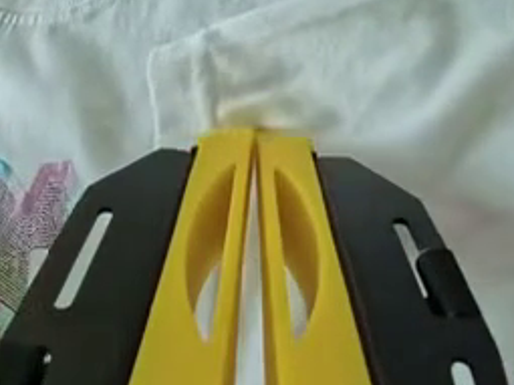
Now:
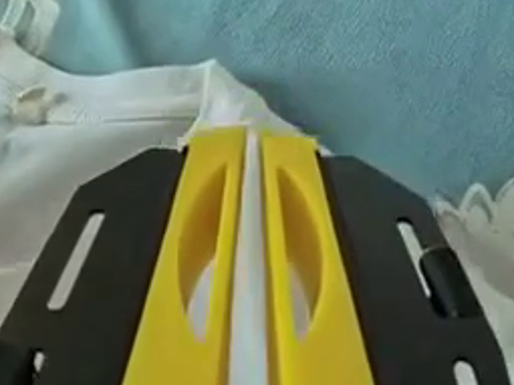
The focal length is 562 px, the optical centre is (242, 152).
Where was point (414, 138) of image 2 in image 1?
out of view
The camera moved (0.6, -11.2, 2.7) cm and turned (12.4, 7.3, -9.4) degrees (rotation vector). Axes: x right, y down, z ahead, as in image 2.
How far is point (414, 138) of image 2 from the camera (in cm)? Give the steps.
In image 1: out of view, so can't triangulate
Depth: about 24.2 cm
